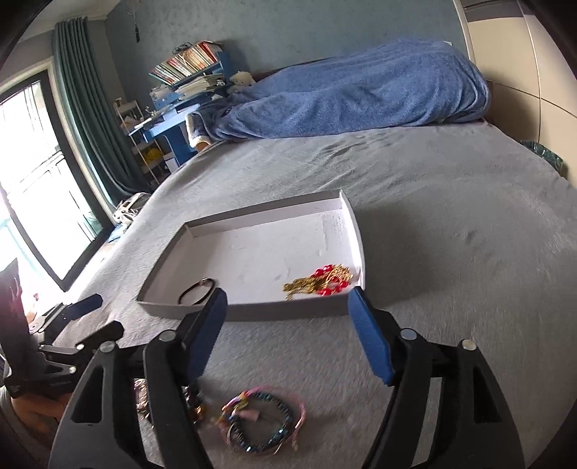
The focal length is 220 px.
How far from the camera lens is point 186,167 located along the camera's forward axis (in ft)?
2.516

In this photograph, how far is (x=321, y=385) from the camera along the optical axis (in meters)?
0.160

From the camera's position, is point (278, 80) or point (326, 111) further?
point (278, 80)

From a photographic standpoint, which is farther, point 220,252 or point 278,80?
point 278,80

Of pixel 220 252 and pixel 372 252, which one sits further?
pixel 220 252

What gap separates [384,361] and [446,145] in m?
0.638

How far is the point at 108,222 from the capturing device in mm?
1682

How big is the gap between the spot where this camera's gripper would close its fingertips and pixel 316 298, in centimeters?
7.0

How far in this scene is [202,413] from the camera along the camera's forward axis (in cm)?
15.3

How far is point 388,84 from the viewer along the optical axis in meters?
0.672

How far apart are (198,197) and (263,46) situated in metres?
1.472

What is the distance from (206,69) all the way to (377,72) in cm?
126.5

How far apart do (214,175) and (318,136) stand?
1.385 ft

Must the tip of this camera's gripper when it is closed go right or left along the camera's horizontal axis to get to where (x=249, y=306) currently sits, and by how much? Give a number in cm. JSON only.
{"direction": "left", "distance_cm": 3.7}

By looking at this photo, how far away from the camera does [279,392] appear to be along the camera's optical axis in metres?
0.163

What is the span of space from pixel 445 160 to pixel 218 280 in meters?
0.530

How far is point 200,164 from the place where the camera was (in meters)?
0.795

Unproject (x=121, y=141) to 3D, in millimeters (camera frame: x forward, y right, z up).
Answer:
(1536, -1563, 909)

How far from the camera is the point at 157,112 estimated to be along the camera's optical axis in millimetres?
1291

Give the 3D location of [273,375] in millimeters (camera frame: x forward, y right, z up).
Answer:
(178, -11, -129)

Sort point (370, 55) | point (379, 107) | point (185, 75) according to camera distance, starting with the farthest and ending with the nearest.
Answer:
1. point (185, 75)
2. point (370, 55)
3. point (379, 107)

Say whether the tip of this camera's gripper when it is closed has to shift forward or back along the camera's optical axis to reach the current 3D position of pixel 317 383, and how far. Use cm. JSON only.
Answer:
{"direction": "forward", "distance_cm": 3.3}

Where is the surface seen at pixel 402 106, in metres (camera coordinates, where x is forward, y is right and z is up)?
(0.640, 0.437, 0.484)

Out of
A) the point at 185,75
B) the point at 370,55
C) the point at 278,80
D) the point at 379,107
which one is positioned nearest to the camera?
the point at 379,107

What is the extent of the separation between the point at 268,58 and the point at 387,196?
160.6 cm

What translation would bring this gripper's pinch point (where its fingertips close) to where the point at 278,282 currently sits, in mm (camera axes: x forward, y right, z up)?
(138, -10, -19)

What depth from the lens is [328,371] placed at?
0.169m
